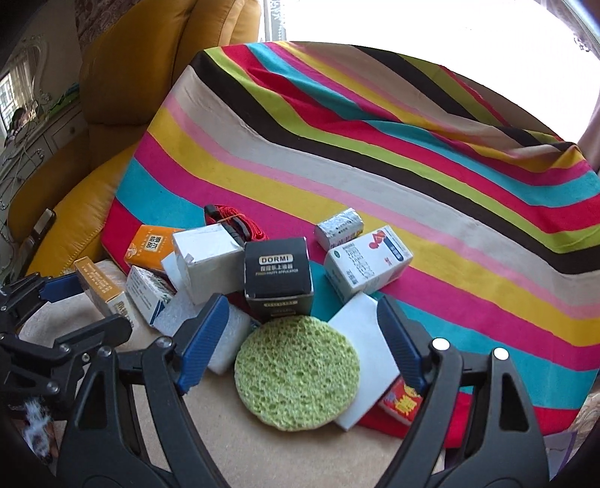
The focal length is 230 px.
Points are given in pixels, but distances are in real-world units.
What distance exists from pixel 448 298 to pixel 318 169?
0.758 ft

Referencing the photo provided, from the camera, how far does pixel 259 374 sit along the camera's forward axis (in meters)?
0.119

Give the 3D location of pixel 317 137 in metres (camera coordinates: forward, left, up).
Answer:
(0.371, -0.026, 0.166)

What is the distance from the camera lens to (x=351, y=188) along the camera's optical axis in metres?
0.287

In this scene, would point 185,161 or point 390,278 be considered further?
point 185,161

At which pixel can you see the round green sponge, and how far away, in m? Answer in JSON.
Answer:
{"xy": [296, 374], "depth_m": 0.119}

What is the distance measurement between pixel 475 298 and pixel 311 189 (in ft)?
0.765

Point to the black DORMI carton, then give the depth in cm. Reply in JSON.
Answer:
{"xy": [278, 276], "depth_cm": 12.4}

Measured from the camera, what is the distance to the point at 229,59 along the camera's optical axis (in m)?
0.316

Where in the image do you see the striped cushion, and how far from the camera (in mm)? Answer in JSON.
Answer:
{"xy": [413, 169], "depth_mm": 319}

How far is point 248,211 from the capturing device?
10.38 inches

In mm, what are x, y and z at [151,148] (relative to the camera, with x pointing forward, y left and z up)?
(273, 225, 128)

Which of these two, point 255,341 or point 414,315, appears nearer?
point 255,341

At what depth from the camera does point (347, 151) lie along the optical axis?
0.343 meters

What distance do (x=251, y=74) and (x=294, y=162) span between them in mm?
212

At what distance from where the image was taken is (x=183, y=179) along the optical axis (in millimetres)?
301

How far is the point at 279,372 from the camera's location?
0.393ft

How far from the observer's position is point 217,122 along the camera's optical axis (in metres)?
0.323

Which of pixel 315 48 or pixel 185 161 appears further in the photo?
pixel 315 48

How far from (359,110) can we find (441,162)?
0.184 metres
